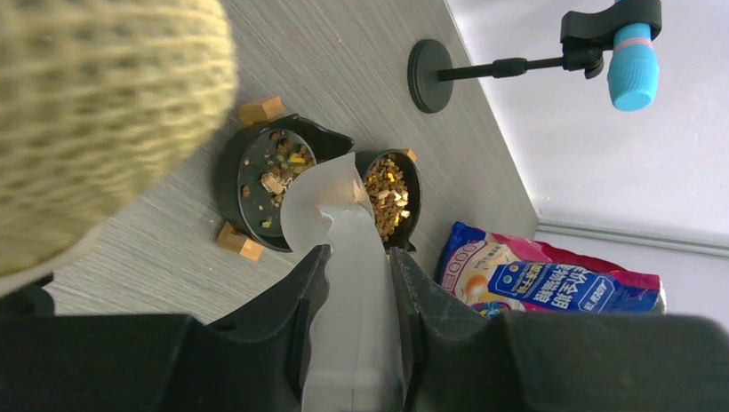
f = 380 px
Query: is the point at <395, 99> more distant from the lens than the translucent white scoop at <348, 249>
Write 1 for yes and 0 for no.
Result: 1
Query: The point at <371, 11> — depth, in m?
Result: 0.488 meters.
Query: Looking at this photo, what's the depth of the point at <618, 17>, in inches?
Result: 16.7 inches.
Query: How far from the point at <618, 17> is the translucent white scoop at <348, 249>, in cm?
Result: 46.5 centimeters.
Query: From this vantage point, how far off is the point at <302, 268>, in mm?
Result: 115 millimeters.
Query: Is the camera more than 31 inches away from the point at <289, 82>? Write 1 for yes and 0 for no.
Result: 0
